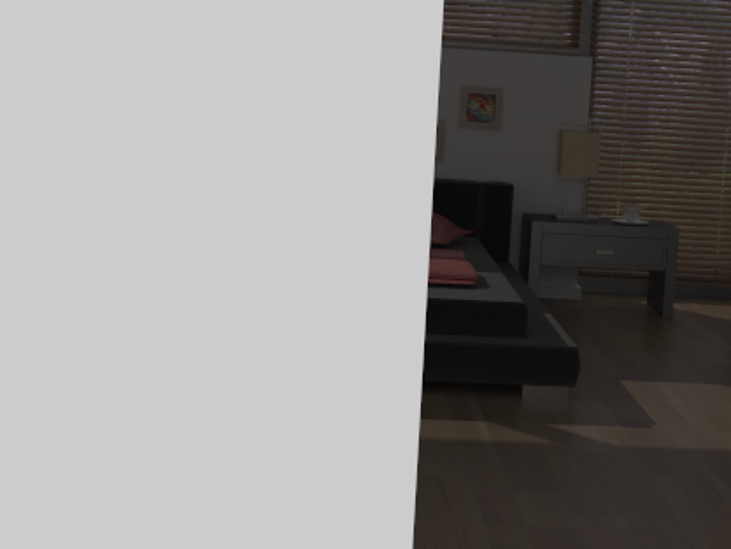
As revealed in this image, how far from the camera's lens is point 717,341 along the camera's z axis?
6656 millimetres

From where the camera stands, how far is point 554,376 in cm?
525

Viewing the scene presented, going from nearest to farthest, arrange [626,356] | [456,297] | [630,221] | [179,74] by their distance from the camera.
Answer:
[179,74] → [456,297] → [626,356] → [630,221]

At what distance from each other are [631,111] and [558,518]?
4.33 meters

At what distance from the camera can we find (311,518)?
134 cm

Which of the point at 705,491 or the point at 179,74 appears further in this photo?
the point at 705,491

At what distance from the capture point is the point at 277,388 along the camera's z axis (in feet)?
4.36

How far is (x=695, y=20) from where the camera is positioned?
7.78 metres

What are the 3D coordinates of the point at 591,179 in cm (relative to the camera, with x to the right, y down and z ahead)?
(110, -46, 750)

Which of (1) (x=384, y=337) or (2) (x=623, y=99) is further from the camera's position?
(2) (x=623, y=99)

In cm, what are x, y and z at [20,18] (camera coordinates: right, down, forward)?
(-28, -21, 129)

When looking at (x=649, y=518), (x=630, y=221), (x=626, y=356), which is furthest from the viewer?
(x=630, y=221)

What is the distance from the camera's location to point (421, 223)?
1.31 metres

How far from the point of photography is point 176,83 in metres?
1.29

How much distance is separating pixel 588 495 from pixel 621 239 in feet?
10.7

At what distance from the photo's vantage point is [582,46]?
784 cm

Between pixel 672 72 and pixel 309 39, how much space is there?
22.3 ft

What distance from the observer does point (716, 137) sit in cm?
787

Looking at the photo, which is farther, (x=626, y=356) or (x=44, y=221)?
(x=626, y=356)

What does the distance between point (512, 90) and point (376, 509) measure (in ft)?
20.8

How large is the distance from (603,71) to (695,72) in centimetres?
47

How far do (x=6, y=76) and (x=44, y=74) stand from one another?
0.03 m

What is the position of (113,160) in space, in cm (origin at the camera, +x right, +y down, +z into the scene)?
(-21, -9, 130)
